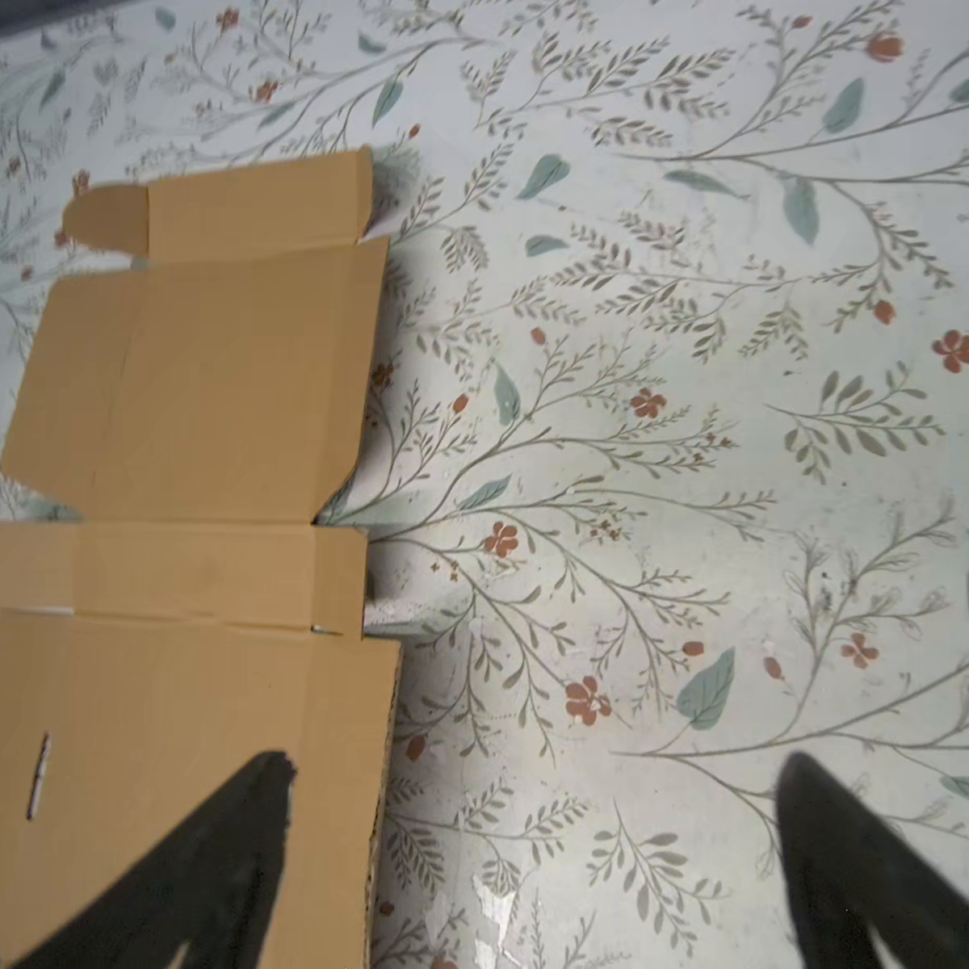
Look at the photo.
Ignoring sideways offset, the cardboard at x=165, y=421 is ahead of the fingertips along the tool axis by 0.231 metres.
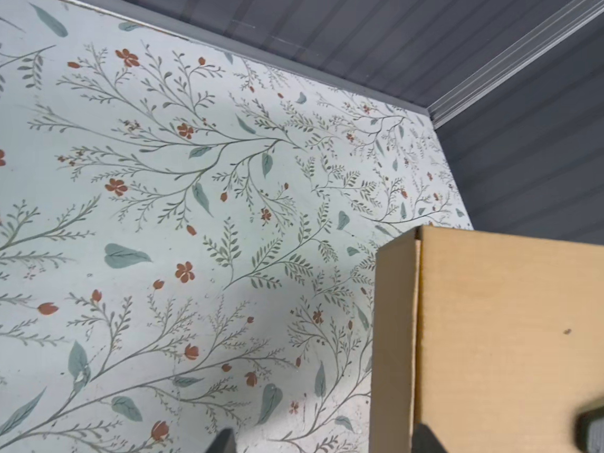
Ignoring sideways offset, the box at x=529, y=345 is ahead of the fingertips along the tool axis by 0.053 metres.
